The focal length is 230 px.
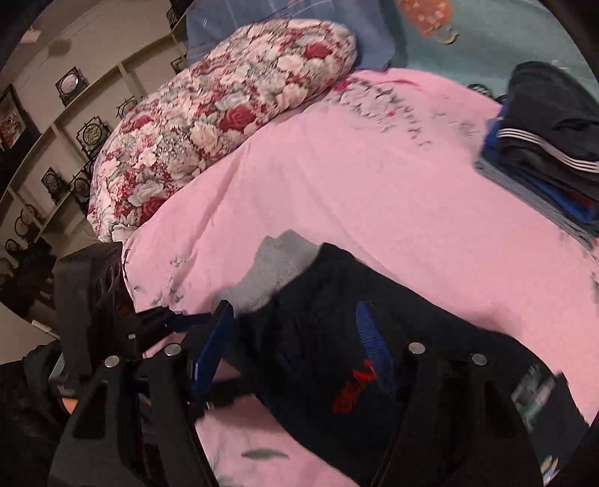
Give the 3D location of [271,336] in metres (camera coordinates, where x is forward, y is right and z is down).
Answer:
(0.186, -0.020, 0.079)

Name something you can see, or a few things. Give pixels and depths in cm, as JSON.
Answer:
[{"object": "floral pillow", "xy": [210, 124], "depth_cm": 39.5}, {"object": "pants", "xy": [318, 300], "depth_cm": 19.7}, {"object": "red lettering", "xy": [354, 386], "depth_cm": 14.6}]

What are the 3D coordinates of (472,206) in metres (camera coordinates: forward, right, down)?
(0.221, 0.219, -0.046)

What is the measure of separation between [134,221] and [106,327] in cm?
31.4

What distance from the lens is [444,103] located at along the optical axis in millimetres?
335

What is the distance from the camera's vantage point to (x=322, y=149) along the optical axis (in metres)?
0.357

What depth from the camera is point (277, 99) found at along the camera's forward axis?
0.430 m

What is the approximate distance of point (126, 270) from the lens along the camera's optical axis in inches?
12.52

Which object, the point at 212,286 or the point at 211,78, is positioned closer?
the point at 212,286

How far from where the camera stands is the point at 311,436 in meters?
0.130

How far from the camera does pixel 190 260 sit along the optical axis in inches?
11.45

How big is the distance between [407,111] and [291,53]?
0.304m

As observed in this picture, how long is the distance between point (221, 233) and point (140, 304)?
15.9 cm

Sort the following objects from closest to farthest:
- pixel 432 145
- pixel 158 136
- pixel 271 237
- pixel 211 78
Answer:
pixel 271 237 < pixel 432 145 < pixel 158 136 < pixel 211 78

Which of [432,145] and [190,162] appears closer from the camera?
[432,145]

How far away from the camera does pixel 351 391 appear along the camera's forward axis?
145 mm

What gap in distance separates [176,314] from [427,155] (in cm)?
38.6

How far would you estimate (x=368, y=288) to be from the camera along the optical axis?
0.192m
